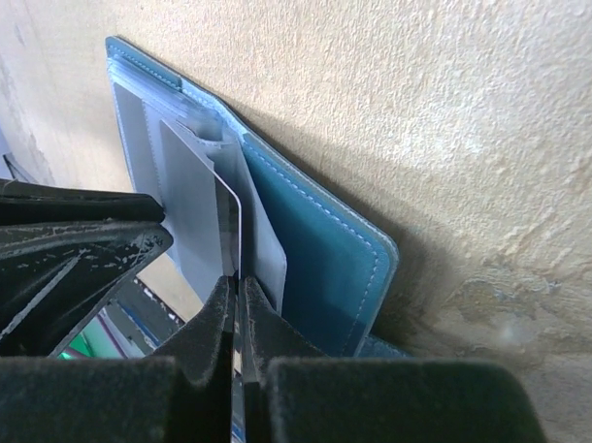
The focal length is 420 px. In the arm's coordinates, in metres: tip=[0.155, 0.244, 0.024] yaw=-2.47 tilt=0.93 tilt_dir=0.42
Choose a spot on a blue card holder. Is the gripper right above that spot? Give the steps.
Blue card holder: at (341, 252)
Going straight down, the gripper lands at: (274, 262)
Offset right in the picture ≈ 0.034 m
Offset up in the picture ≈ 0.033 m
Picture right, in the arm's axes = (cos(yaw), sin(yaw)) = (cos(-2.47), sin(-2.47)) = (-0.783, -0.622)
Picture up, in the arm's axes = (-sin(yaw), cos(yaw)) = (0.622, -0.783)
Move = offset right × picture right + offset up × picture up = 0.034 × (-0.783, -0.622) + 0.033 × (0.622, -0.783) = (-0.006, -0.047) m
New position = tip + move = (0.155, 0.244) + (-0.006, -0.047) = (0.149, 0.197) m
Distance to move = √((-0.006)² + (-0.047)²) = 0.047 m
Lined up (within 0.02 m)? 0.047 ≥ 0.02, so no
